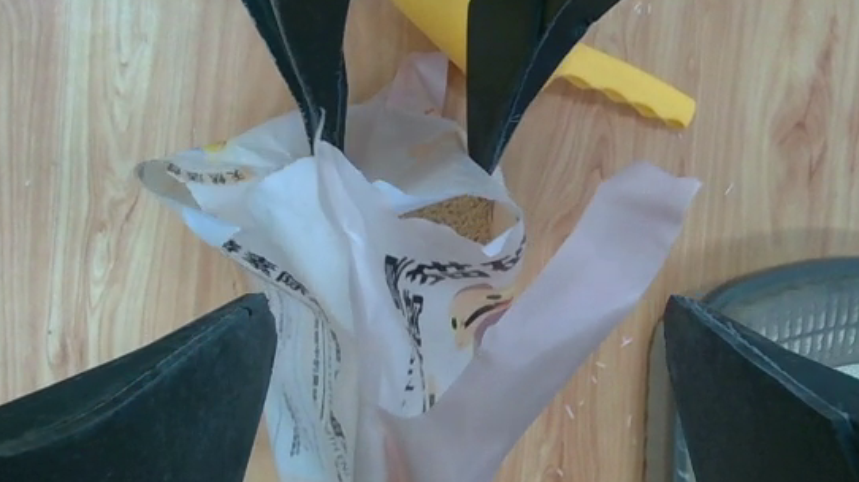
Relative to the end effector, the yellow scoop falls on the left.
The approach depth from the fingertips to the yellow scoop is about 9.7 in.
